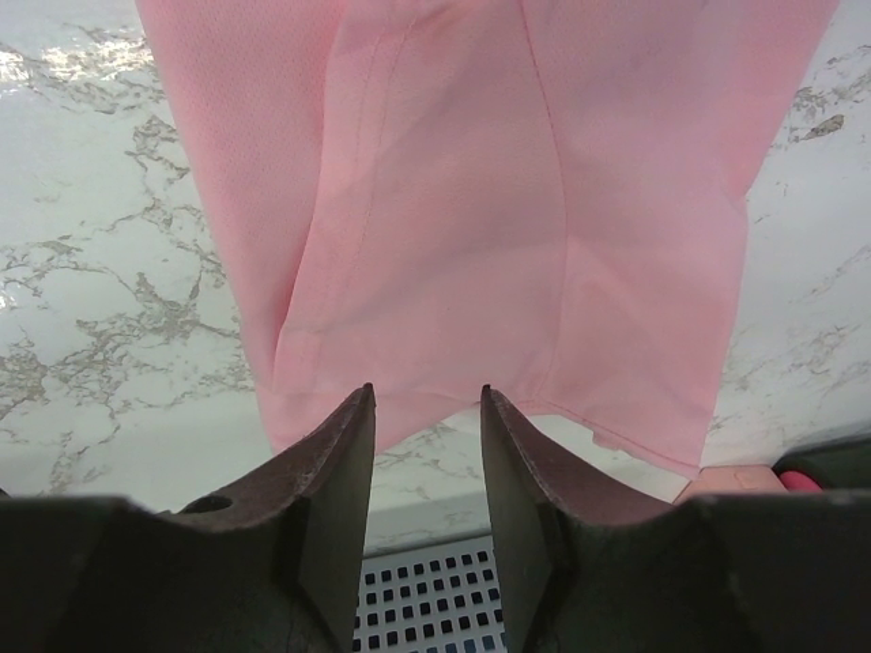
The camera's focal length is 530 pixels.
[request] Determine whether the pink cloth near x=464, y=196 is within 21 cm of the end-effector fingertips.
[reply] Yes.
